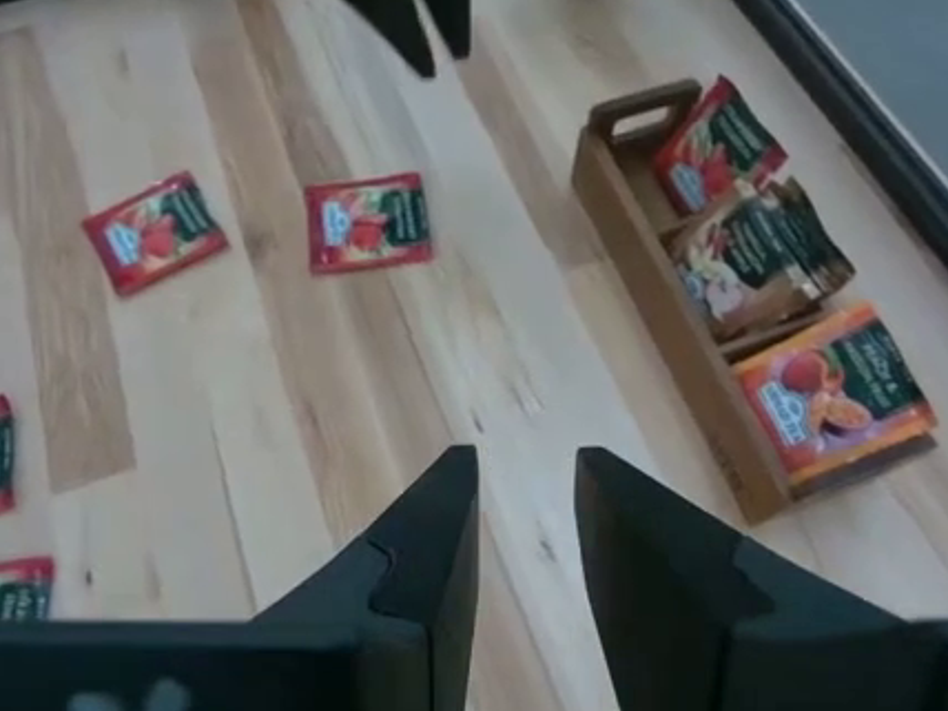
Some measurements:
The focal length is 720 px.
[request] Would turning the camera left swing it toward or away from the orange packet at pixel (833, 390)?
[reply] Away from
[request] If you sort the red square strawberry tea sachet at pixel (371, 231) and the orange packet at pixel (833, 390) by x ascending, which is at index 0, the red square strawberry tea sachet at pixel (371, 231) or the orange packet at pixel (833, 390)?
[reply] The red square strawberry tea sachet
